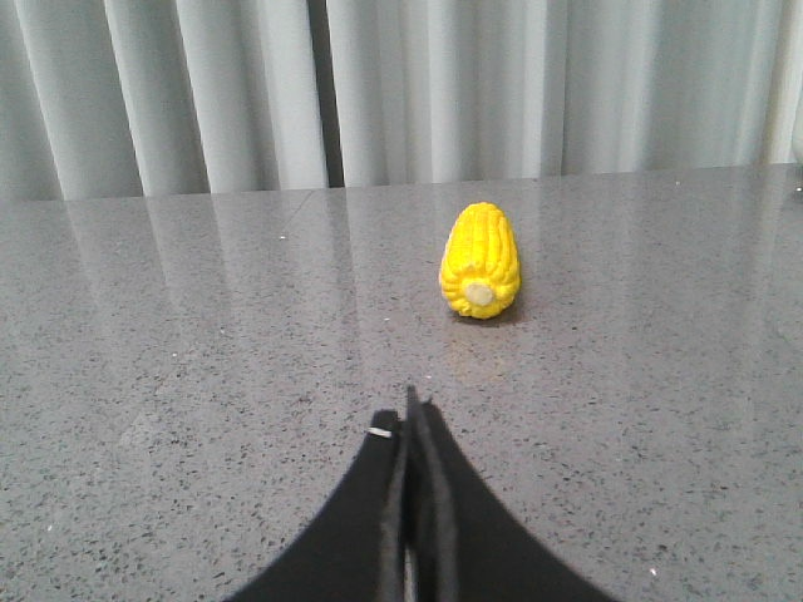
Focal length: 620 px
how far do the fingers have to go forward to get to the corn
[A] 478 mm
[B] 258 mm
[C] 140 mm
Answer: [B] 258 mm
Is the corn on the gripper's right or left side?
[A] right
[B] left
Answer: [A] right
